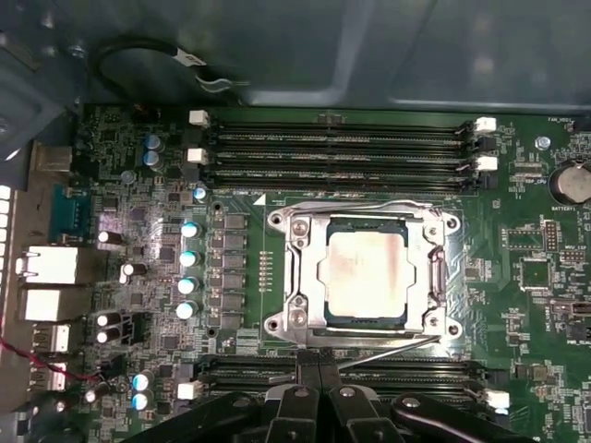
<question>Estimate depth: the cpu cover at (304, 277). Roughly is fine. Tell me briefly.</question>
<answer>Looks like 188 mm.</answer>
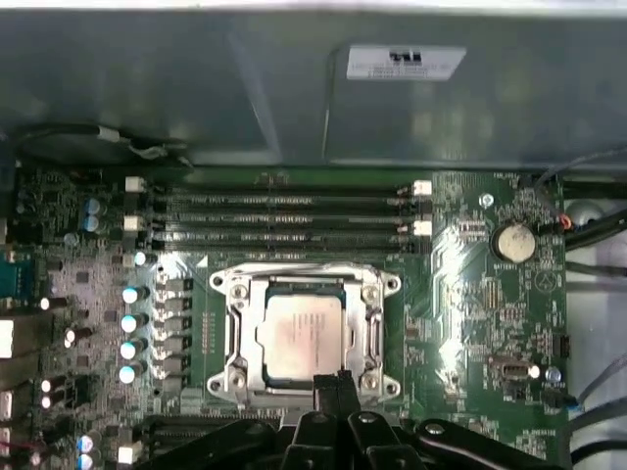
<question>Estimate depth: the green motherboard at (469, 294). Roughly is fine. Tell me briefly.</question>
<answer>Looks like 211 mm.</answer>
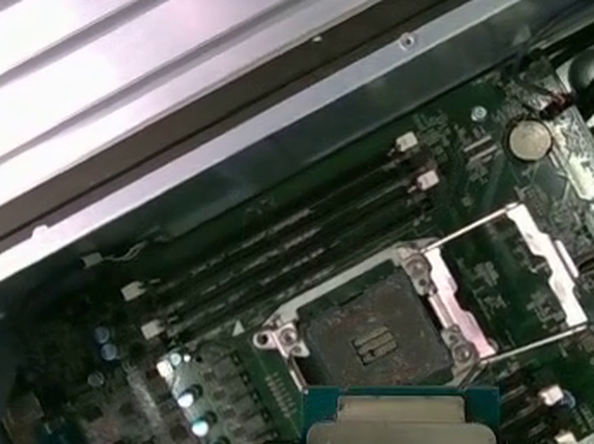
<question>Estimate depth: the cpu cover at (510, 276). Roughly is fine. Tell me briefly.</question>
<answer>Looks like 326 mm.</answer>
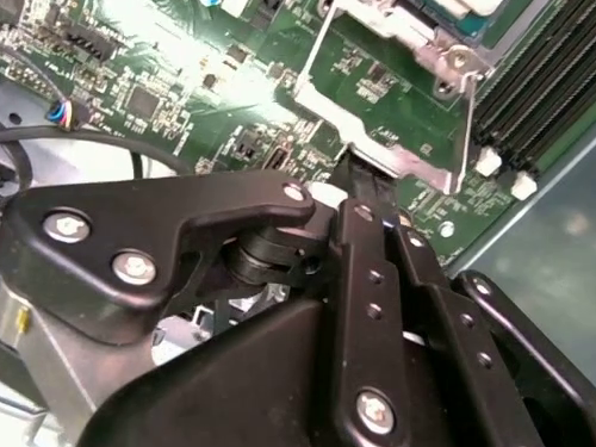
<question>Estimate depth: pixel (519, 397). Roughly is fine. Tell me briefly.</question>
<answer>Looks like 78 mm.</answer>
